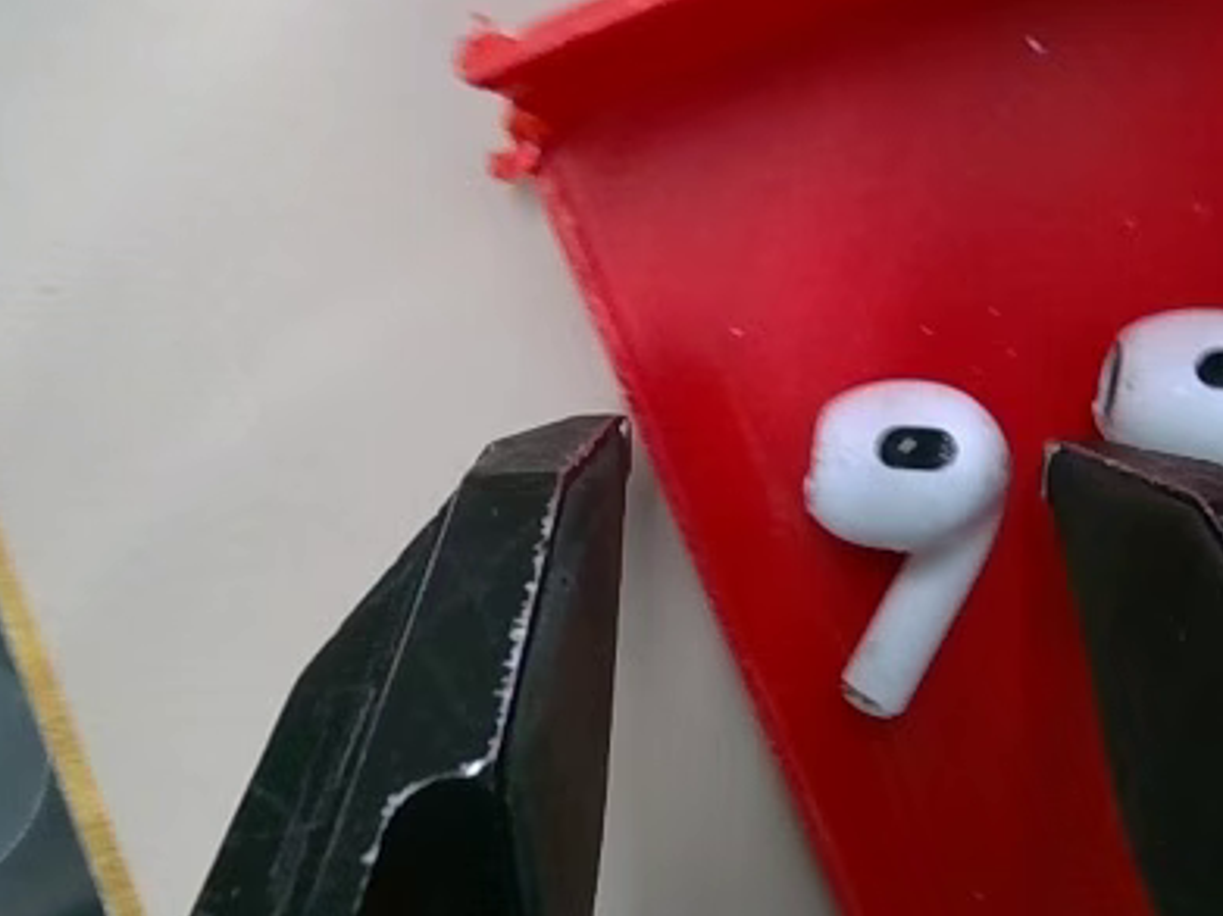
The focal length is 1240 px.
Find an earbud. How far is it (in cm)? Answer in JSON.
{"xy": [908, 467], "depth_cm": 10.4}
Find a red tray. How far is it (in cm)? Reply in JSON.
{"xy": [1199, 39], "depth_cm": 11.1}
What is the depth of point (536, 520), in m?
0.077
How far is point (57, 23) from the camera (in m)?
0.116
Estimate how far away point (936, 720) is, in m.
0.114
